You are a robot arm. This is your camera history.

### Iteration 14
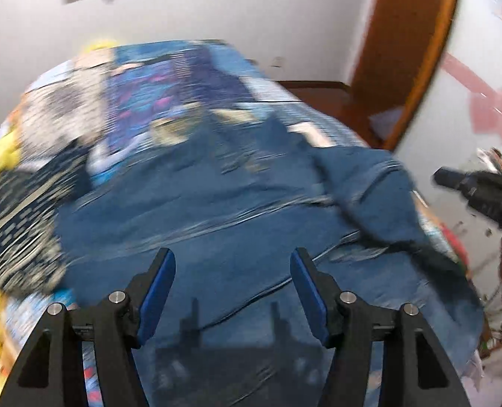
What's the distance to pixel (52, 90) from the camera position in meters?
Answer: 0.336 m.
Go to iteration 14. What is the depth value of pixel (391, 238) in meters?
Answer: Maybe 0.270 m.
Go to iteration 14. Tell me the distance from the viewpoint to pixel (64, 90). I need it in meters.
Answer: Around 0.357 m.

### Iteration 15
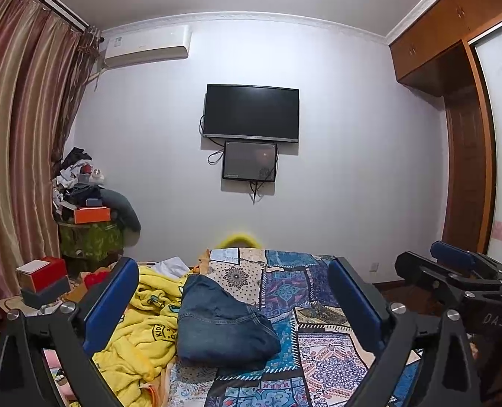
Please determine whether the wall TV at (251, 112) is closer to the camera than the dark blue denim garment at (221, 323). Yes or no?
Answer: no
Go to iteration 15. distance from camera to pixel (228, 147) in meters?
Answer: It's about 1.660 m away.
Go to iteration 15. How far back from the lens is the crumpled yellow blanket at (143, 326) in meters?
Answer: Roughly 0.520 m.
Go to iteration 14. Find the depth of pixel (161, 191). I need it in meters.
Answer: Estimated at 0.270 m.
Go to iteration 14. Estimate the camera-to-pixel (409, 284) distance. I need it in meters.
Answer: Roughly 0.230 m from the viewpoint.
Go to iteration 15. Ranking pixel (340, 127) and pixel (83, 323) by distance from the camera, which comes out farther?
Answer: The farther one is pixel (340, 127).
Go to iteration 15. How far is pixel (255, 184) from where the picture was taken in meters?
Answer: Roughly 1.771 m.
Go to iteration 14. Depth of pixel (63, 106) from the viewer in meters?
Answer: That's 0.358 m.
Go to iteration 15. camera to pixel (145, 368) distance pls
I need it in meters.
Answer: Estimated at 0.390 m.
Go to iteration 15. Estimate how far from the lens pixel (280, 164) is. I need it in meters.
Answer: About 1.756 m.
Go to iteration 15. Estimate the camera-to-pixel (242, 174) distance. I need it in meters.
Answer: Somewhere near 1.684 m.
